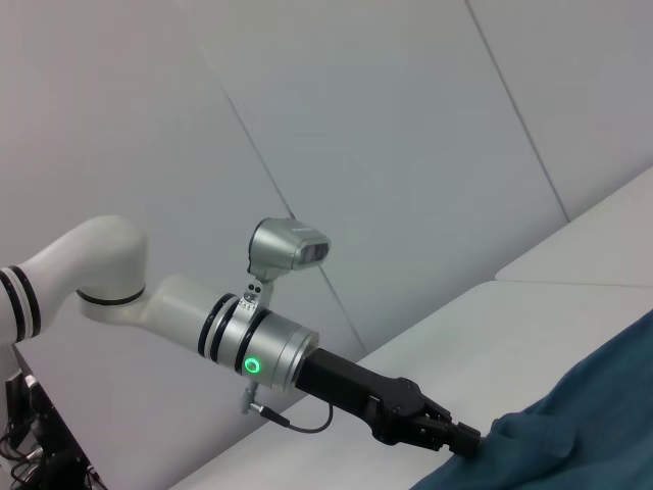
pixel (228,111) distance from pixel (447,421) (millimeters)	551
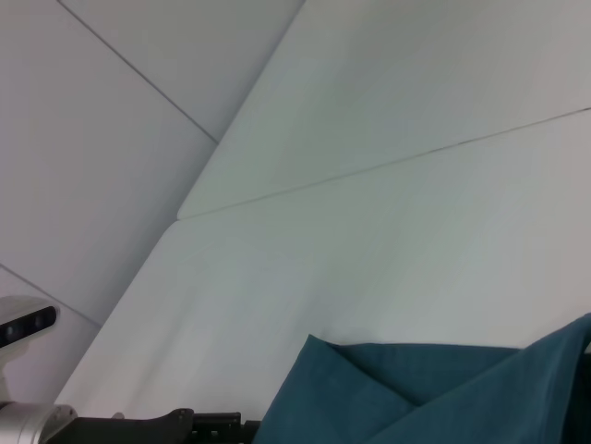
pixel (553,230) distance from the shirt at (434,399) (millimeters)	139
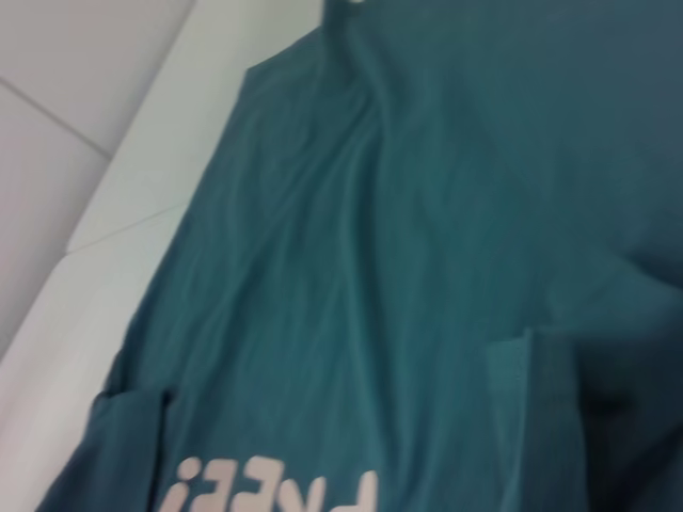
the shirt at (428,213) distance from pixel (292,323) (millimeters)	113
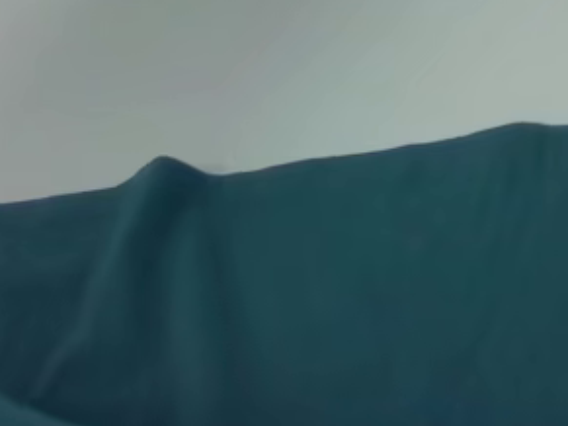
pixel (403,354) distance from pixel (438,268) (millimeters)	45
